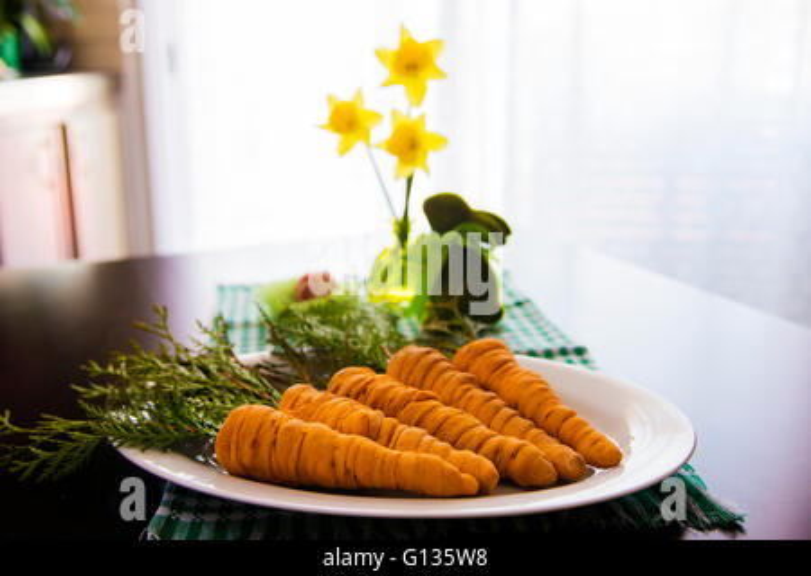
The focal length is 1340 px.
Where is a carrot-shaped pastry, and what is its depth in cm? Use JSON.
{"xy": [327, 458], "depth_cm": 76.9}
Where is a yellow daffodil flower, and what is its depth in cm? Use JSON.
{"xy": [411, 65], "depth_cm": 103.0}
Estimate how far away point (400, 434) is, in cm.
78.9
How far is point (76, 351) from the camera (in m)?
1.108
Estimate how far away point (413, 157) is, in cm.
104.2
